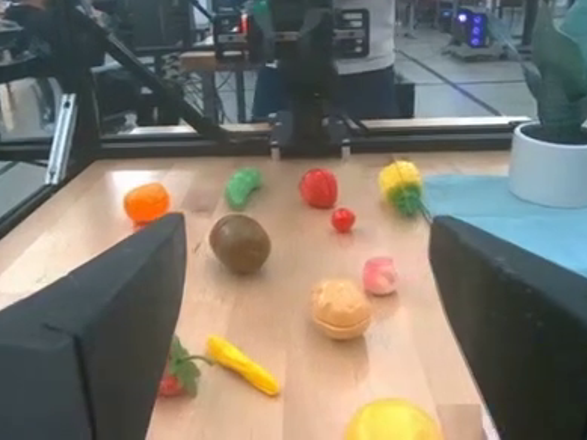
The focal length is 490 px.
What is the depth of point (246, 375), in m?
0.33
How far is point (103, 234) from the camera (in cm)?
54.8
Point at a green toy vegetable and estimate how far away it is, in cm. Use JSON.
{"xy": [243, 184], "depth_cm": 60.6}
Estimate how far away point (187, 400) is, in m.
0.32
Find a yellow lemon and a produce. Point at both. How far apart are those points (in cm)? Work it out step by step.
Yellow lemon: at (388, 419), depth ≈ 24.6 cm
Produce: at (227, 356), depth ≈ 34.4 cm
Gap in the image plane ≈ 8.9 cm
Depth gap = 34.4 − 24.6 = 9.8 cm
Distance = √(gap in the image plane² + depth gap²) = √(8.9² + 9.8²) = 13.2 cm
